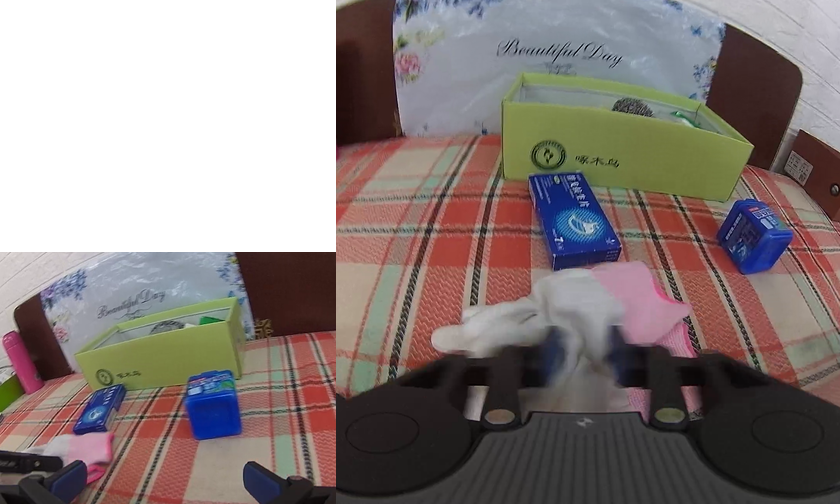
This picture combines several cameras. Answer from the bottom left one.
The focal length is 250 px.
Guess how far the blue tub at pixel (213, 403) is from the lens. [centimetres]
24
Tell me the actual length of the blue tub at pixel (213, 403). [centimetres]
8
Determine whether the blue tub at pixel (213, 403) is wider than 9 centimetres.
No
